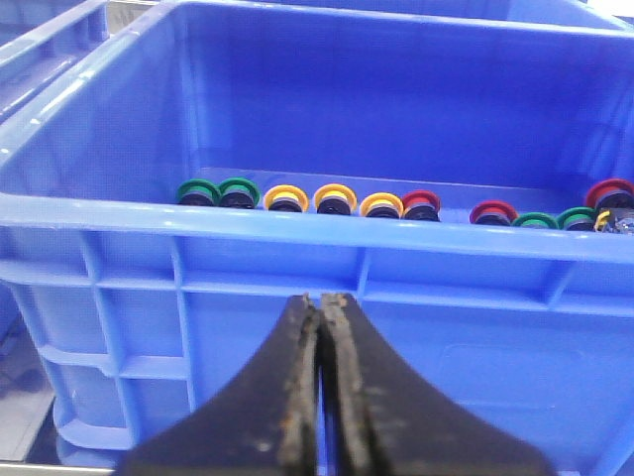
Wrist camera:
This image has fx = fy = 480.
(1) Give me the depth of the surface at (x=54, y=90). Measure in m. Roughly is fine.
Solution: Depth: 0.23 metres.
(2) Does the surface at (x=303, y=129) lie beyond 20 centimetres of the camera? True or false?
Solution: true
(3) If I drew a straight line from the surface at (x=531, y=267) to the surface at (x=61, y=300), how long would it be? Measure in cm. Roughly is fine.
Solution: Best guess: 17 centimetres.
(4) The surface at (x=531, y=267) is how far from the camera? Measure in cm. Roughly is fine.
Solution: Roughly 17 centimetres.
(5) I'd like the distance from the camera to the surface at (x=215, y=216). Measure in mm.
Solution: It's roughly 158 millimetres from the lens.
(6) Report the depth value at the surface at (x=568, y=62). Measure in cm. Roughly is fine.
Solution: Depth: 43 centimetres.
